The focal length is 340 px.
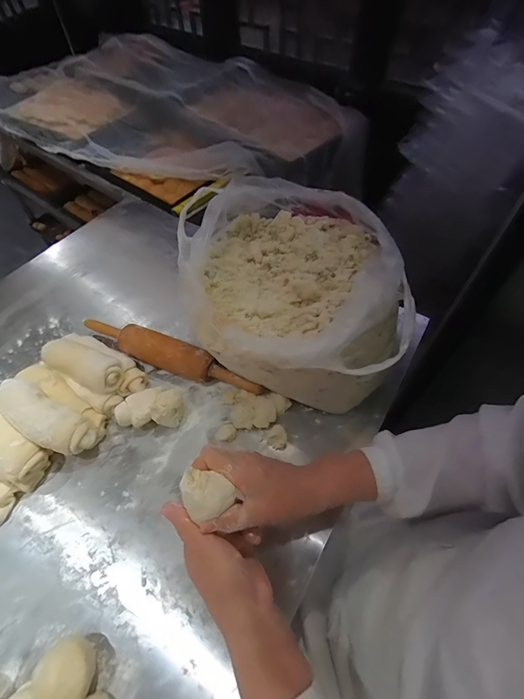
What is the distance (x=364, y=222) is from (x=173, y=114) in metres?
0.958

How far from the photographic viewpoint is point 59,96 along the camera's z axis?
113.2 centimetres

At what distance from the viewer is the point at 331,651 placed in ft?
1.382

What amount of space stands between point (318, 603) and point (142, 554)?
26.4 centimetres

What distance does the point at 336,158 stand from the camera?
0.933 metres

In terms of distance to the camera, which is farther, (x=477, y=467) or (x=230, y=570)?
(x=477, y=467)

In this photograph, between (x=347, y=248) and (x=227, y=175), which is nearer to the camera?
(x=347, y=248)

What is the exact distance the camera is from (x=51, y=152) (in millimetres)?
1067

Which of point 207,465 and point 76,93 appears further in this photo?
point 76,93

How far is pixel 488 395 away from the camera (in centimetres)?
72.4

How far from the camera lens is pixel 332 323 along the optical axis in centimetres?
39.7

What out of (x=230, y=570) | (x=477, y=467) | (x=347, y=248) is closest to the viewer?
(x=230, y=570)

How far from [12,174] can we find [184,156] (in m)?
1.240

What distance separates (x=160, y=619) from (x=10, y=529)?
9.03 inches

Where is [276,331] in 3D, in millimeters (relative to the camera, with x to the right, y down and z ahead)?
(19, -23, 434)

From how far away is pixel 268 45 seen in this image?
46.70 inches

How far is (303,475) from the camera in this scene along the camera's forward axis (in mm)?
352

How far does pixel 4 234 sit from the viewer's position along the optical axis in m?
2.099

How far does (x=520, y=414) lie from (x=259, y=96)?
1102mm

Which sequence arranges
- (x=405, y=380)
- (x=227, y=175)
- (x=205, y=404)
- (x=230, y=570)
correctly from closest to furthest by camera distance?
(x=230, y=570)
(x=205, y=404)
(x=405, y=380)
(x=227, y=175)

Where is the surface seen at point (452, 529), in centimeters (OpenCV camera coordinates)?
(21.7, 20.6, 38.3)

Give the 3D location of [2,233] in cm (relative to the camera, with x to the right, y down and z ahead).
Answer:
(-163.6, -73.2, 211.9)

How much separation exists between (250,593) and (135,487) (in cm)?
24.1
